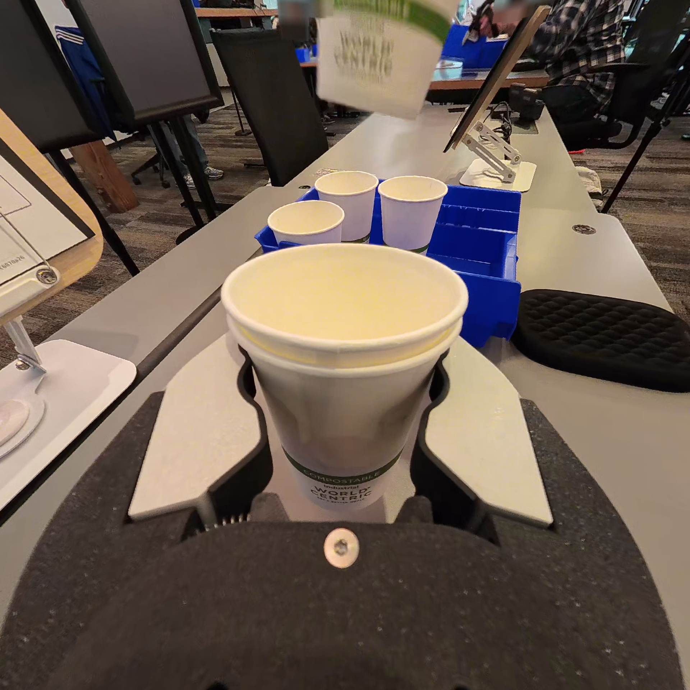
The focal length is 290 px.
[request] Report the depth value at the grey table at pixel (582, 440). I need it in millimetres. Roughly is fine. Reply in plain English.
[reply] Around 259 millimeters.
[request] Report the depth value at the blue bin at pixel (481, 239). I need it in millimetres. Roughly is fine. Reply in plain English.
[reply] Around 430 millimeters.
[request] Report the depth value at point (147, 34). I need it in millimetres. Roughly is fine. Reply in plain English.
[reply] Around 586 millimeters.
